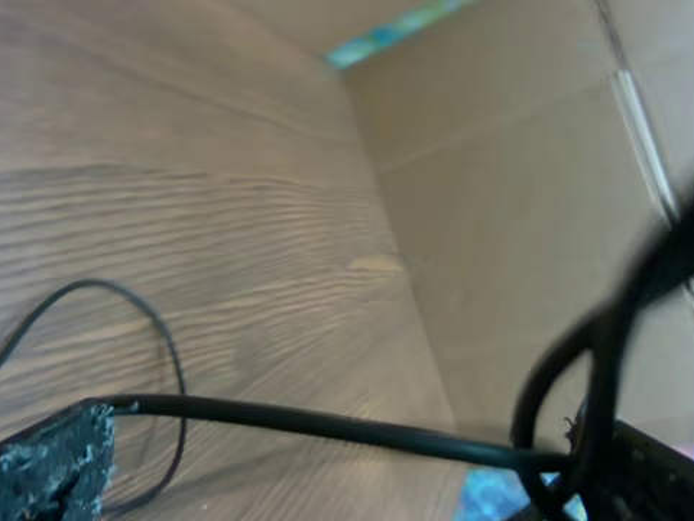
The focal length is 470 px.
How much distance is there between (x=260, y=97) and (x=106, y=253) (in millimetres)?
344

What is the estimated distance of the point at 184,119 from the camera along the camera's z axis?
448 millimetres

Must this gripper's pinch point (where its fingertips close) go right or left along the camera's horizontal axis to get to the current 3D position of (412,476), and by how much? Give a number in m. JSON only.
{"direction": "right", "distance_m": 0.091}

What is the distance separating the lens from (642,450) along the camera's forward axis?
7.4cm

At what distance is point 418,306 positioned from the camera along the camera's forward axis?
0.892 meters

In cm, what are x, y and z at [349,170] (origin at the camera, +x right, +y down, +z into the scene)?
(0.4, -15.3, 79.7)

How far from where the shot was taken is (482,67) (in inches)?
32.48

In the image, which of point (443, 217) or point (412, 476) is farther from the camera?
point (443, 217)

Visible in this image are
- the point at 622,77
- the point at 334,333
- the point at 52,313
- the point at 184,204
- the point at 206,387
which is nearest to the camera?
the point at 52,313

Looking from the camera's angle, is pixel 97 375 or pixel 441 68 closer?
pixel 97 375

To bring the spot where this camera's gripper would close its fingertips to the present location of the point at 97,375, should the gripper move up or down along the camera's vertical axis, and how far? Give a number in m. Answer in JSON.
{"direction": "down", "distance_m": 0.038}

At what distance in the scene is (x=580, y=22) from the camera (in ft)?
2.494

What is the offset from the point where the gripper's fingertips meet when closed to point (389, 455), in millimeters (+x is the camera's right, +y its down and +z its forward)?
(56, 216, 507)

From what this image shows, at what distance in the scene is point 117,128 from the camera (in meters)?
0.371

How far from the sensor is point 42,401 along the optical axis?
260mm

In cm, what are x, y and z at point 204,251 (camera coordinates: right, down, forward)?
(-12.7, -0.8, 41.7)

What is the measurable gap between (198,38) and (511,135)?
544 mm

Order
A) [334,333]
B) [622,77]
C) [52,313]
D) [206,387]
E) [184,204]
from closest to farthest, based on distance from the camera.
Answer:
[52,313] → [206,387] → [184,204] → [334,333] → [622,77]

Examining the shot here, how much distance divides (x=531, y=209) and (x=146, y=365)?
695 mm

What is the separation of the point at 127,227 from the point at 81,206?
0.037 m

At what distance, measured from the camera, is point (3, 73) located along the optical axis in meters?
0.300

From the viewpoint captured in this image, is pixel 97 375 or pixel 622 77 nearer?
pixel 97 375

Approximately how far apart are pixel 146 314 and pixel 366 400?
335 millimetres

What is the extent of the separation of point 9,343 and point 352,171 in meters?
0.620

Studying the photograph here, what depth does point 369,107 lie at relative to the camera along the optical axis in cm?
91.3

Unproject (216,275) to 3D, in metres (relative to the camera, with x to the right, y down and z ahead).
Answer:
(-0.117, 0.014, 0.421)

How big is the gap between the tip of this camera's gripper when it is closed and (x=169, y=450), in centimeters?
27.5
